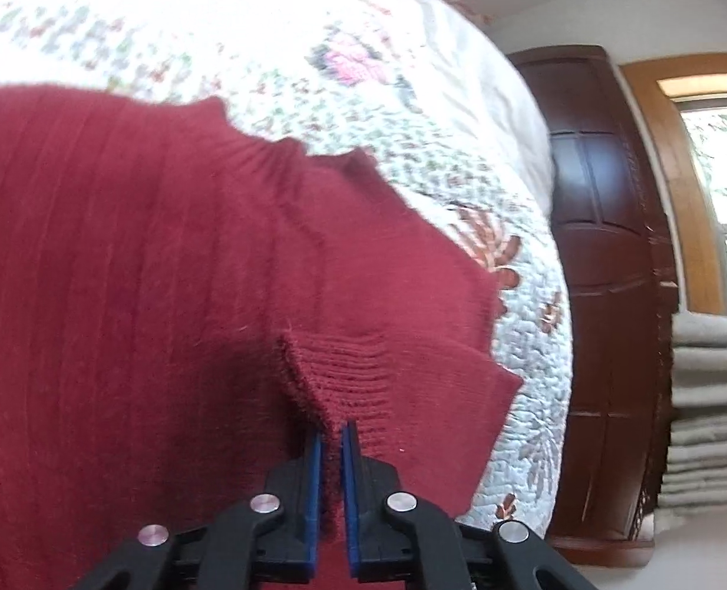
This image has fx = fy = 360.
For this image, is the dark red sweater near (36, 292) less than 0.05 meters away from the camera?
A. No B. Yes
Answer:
A
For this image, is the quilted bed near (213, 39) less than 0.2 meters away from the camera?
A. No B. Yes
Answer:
A
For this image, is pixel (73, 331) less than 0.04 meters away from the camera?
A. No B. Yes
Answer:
A
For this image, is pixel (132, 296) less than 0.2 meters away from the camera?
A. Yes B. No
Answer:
A
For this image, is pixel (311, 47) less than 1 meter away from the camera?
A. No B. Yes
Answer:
B
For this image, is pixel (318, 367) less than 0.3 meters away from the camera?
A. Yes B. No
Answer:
A
